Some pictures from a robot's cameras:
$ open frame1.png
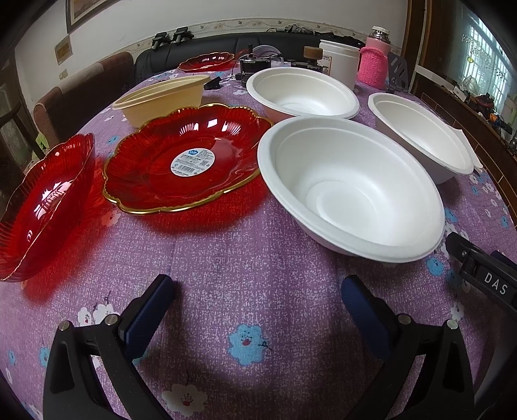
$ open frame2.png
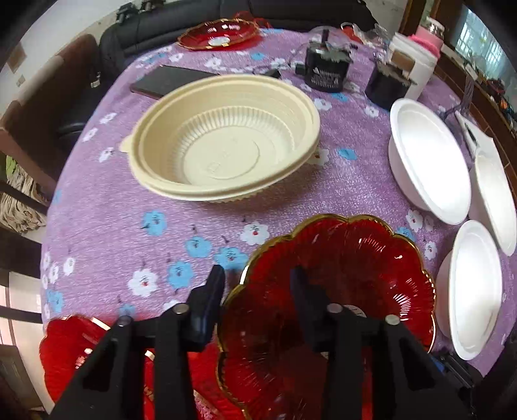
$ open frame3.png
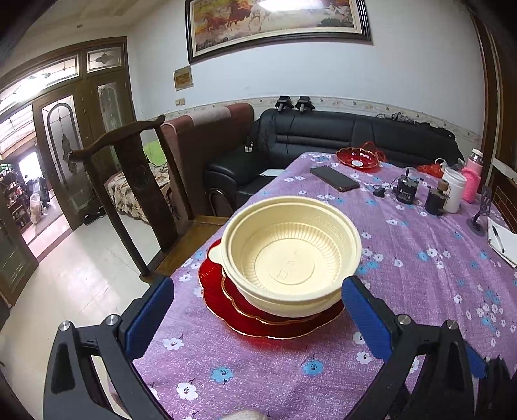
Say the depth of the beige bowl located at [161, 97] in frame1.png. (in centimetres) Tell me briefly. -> I'd estimate 18.2 centimeters.
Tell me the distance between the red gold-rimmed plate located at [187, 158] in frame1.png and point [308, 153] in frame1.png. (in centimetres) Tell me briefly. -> Roughly 11.4 centimeters.
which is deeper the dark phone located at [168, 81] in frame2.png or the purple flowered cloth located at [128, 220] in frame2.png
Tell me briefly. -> The dark phone is farther.
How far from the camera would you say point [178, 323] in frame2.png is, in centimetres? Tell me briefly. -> 6.7 centimeters or so.
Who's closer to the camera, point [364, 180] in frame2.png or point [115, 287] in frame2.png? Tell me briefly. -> Point [115, 287] in frame2.png is closer.
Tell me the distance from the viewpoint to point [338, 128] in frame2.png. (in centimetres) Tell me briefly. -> It's about 18.7 centimeters away.
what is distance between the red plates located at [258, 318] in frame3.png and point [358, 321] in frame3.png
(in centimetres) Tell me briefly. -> Roughly 15.5 centimeters.
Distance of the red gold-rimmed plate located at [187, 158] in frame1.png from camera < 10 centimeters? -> No.
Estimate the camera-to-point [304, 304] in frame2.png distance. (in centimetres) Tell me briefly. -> I'd estimate 8.1 centimeters.
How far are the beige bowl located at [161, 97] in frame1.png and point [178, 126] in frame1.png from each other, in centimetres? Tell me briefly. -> About 4.5 centimeters, straight-line.
